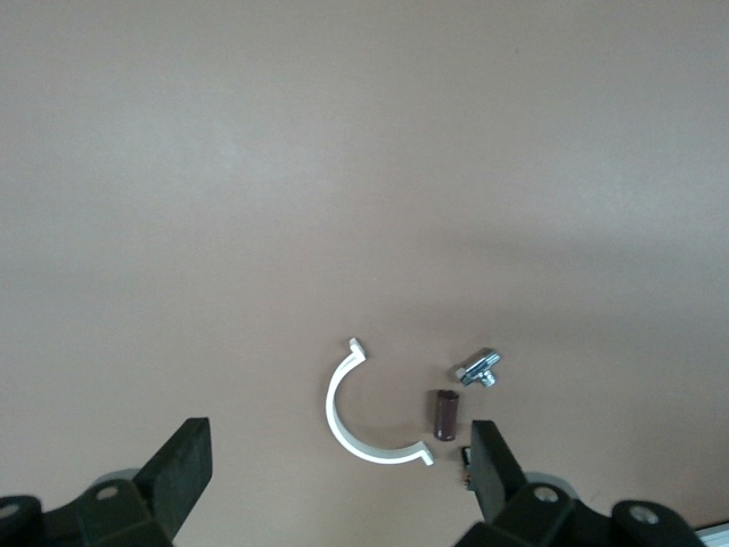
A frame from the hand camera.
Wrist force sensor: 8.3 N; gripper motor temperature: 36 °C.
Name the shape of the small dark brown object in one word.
Cylinder
the depth at the surface at [497, 211]? Reply in plain English.
The camera sees the surface at [497, 211] at a depth of 55.2 cm.
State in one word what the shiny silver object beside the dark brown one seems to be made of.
Metal
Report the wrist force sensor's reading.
The wrist force sensor reads 8.3 N.
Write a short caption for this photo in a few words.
Small parts between black gripper fingers
